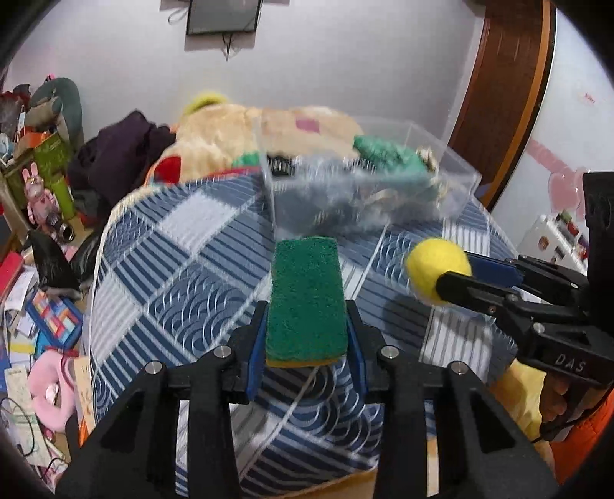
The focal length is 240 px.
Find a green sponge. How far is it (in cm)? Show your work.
Pixel: (307, 299)
Edges: (270, 302), (344, 302)
Span in the image = 344 - 270 = 74 px
True span ≈ 3.3 cm
Depth = focal length × true span / span in the image = 240 × 3.3 / 74 = 10.7 cm
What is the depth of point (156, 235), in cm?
21.9
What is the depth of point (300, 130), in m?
0.667
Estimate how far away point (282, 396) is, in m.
0.138
